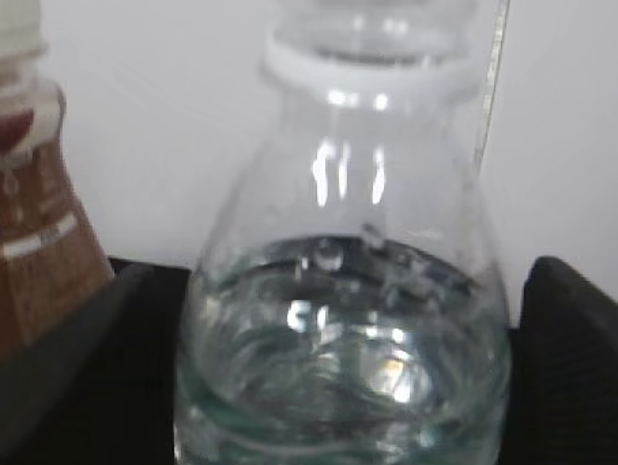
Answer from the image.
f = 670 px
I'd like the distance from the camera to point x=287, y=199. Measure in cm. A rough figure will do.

About 30 cm.

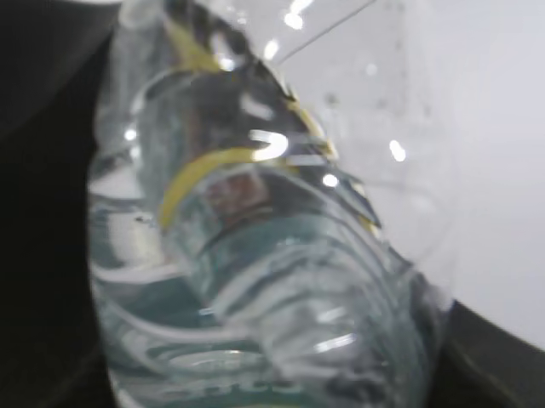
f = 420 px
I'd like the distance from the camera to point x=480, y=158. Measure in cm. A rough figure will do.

About 39 cm.

